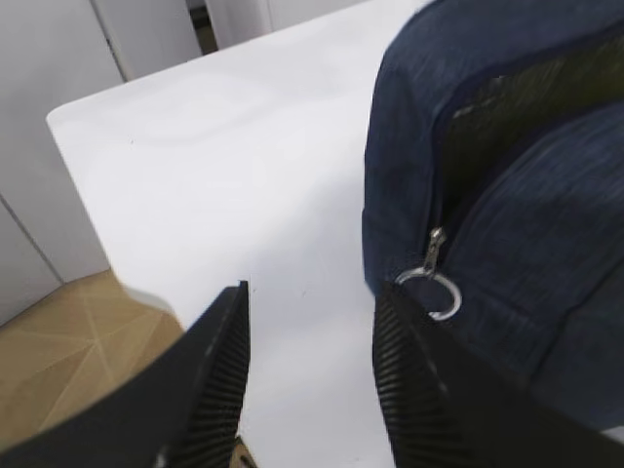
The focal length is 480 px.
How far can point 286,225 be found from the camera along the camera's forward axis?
0.408 metres

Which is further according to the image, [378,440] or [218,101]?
[218,101]

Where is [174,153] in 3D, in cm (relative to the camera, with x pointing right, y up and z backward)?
(-15.7, 7.0, -53.9)

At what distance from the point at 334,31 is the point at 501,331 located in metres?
0.661

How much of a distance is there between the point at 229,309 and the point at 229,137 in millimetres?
464

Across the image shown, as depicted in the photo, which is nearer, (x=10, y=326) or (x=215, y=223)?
(x=215, y=223)

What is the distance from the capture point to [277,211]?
42.5 cm

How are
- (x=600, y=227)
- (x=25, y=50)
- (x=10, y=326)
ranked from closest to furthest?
1. (x=600, y=227)
2. (x=25, y=50)
3. (x=10, y=326)

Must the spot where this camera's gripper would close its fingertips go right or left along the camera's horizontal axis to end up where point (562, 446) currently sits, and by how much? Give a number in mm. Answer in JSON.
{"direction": "right", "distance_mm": 31}

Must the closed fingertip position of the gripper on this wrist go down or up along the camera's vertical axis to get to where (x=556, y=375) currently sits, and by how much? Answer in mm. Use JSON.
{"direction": "down", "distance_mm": 43}

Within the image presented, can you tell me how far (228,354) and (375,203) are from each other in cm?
14.5

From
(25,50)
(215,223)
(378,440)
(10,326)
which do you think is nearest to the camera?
(378,440)

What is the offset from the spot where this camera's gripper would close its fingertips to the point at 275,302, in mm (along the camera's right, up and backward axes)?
(-27, -37, -222)

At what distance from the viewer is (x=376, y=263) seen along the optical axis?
26.0 cm

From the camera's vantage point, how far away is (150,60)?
1.326m

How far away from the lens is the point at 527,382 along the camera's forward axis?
0.704 ft

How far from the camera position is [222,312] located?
0.327 feet

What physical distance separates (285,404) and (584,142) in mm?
210

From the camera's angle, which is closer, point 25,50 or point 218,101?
point 218,101

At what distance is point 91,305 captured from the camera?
1.467 metres

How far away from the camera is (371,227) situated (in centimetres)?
24.3

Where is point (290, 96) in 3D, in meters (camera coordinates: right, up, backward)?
(-0.031, 0.153, -0.609)

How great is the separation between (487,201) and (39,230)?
1.387 metres

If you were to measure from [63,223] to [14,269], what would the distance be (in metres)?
0.199

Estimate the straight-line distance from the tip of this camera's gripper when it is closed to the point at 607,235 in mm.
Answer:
101

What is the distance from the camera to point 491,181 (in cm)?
17.9

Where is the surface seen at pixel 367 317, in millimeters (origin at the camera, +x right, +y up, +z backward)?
(35, -67, -319)
